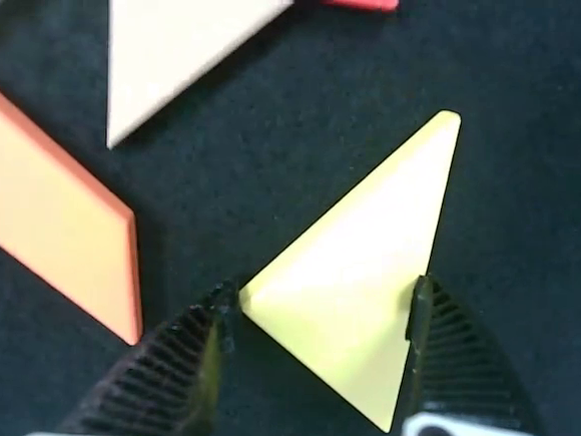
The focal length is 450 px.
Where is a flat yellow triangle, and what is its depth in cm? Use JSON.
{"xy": [356, 272], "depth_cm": 12.0}
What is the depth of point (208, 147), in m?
0.107
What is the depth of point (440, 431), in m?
0.078
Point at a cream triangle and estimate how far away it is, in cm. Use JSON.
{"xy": [166, 45], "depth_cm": 9.4}
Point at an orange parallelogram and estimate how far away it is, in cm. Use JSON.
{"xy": [46, 222], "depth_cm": 10.6}
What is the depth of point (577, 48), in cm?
10.1
